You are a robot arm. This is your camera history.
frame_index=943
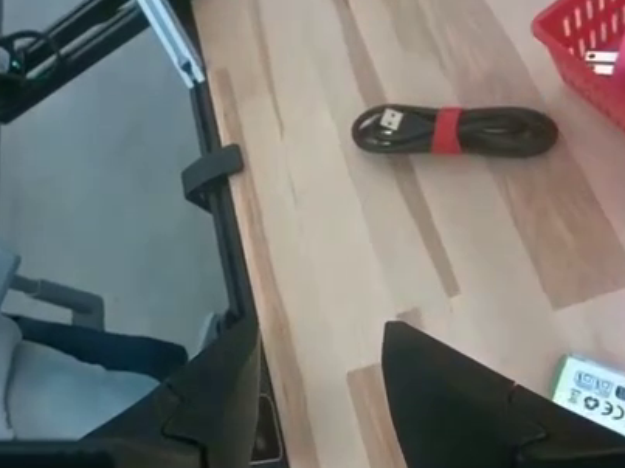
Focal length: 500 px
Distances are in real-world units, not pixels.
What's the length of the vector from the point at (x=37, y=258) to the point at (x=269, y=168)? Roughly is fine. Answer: 153 cm
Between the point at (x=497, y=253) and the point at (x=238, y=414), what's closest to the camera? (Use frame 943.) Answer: the point at (x=238, y=414)
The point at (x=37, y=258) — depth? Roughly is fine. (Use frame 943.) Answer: 163 cm
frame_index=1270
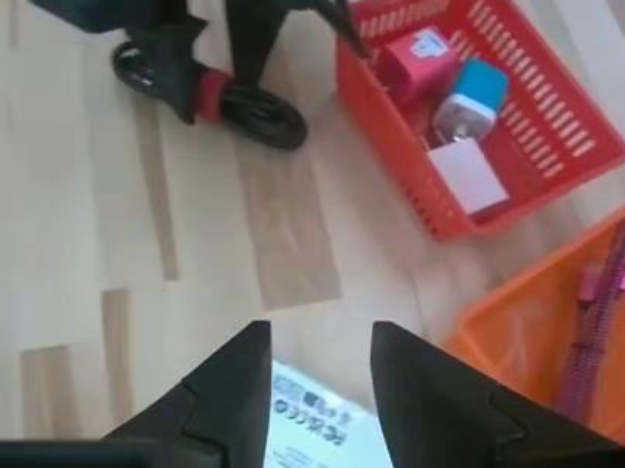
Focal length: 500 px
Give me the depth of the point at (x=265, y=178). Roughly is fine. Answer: 31 cm
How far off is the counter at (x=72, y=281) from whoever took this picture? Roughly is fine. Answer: 26 cm
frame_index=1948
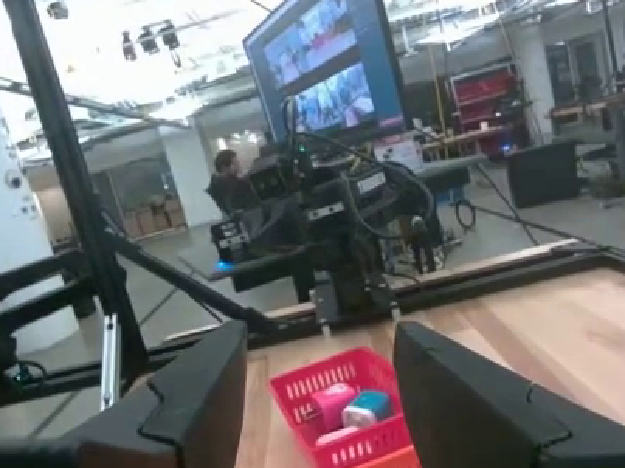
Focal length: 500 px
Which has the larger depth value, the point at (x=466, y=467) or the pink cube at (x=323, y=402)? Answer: the pink cube at (x=323, y=402)
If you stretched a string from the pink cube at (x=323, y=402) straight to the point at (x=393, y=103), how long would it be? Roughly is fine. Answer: 82 cm
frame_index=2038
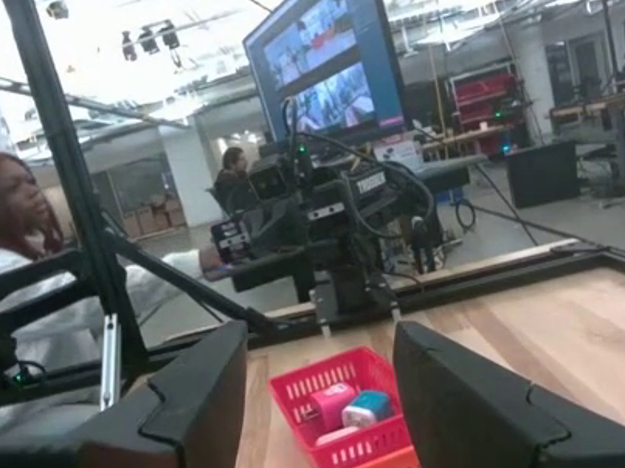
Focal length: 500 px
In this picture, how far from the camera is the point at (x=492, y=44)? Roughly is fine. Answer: 413 cm
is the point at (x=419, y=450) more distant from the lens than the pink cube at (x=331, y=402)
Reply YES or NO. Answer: NO
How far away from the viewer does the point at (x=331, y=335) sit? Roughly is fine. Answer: 75 cm
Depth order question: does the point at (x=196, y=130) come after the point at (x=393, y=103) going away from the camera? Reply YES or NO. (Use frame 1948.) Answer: YES
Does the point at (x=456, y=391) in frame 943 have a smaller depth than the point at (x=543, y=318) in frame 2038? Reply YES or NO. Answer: YES
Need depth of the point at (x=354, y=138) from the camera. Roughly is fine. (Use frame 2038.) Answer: 125 cm
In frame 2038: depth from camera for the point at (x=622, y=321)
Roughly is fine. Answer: 58 cm
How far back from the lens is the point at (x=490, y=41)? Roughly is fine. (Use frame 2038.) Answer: 412 cm
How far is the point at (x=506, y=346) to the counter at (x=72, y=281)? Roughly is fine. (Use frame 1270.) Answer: 25 cm
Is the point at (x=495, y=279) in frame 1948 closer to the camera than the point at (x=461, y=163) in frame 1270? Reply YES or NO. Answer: NO
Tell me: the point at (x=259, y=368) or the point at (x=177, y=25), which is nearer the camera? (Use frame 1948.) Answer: the point at (x=259, y=368)
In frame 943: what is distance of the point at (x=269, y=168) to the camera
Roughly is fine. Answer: 40 cm
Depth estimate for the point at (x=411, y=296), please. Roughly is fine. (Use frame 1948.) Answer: 79 cm
